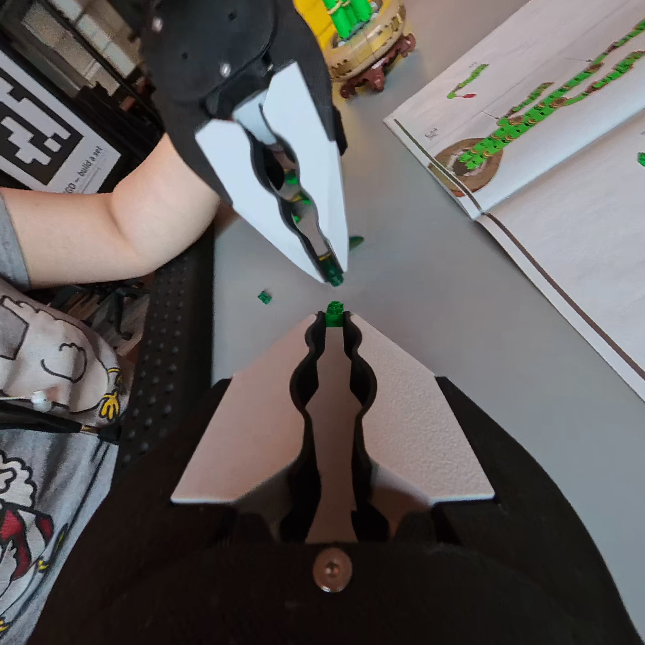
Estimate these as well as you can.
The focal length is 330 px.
Distance of the tan pot at pixel x=368, y=41 from the lens? Round it. Spell it out.

Thirty-five centimetres

Need to know how much deeper the point at x=97, y=497 is than the open instruction booklet at pixel x=580, y=206. Round it. Spell it out.

Thirteen centimetres

Farther one, the point at x=5, y=209 or the point at x=298, y=24?

The point at x=5, y=209

Where along the depth axis is the point at x=180, y=374, counting from the camera? Round it. Spell it out.

Twenty-eight centimetres

